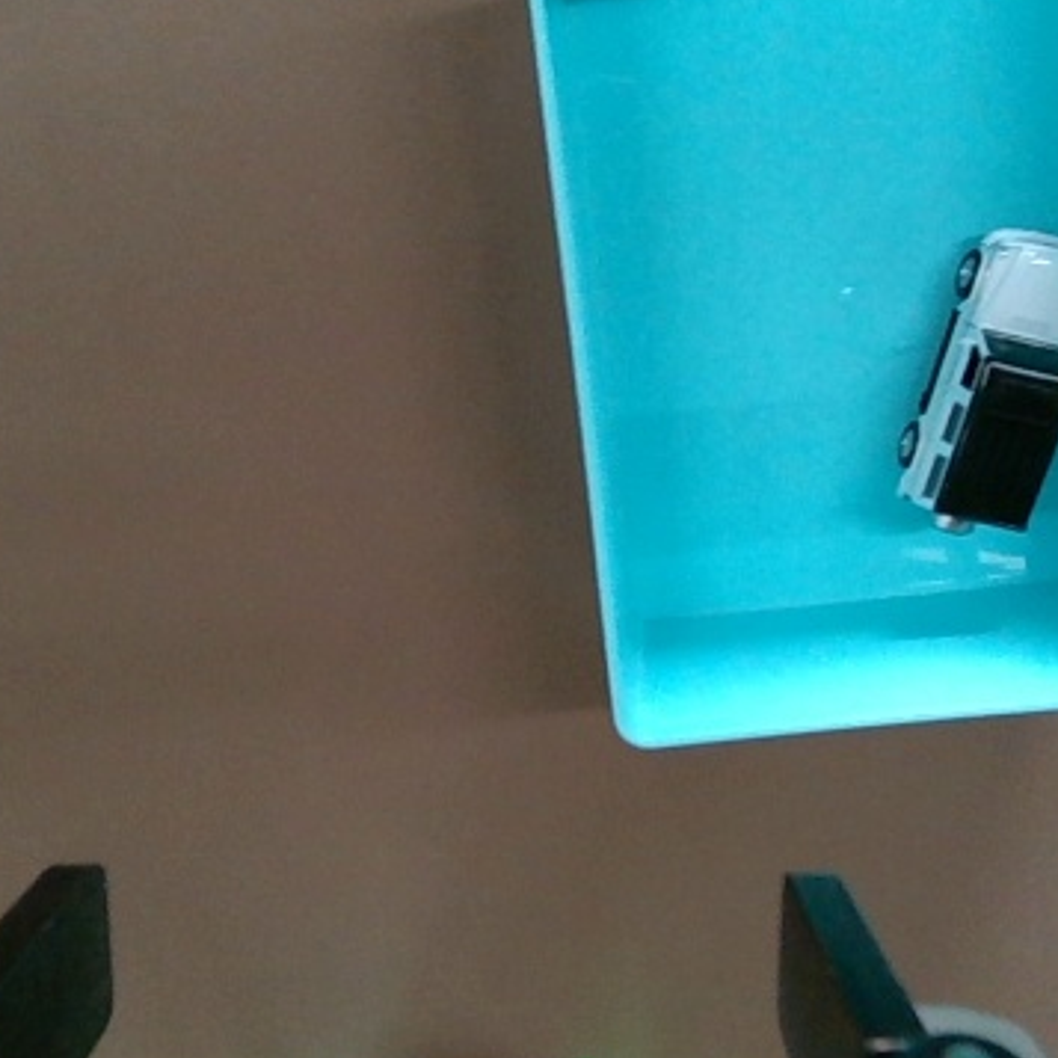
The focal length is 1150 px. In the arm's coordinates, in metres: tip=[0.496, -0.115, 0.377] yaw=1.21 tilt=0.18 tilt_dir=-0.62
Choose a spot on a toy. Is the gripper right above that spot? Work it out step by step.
Toy: at (1009, 371)
Where the gripper would land: (538, 371)
Gap right in the picture ≈ 0.196 m
Gap up in the picture ≈ 0.009 m
Picture right, in the arm's axes = (cos(yaw), sin(yaw)) = (cos(1.21), sin(1.21)) = (0.353, 0.936)
Picture up, in the arm's axes = (-sin(yaw), cos(yaw)) = (-0.936, 0.353)
Move = gap right × picture right + gap up × picture up = 0.196 × (0.353, 0.936) + 0.009 × (-0.936, 0.353) = (0.061, 0.187) m
New position = tip + move = (0.496, -0.115) + (0.061, 0.187) = (0.557, 0.072) m
Distance to move = √(0.061² + 0.187²) = 0.197 m
Lined up (within 0.02 m)? 0.197 ≥ 0.02, so no
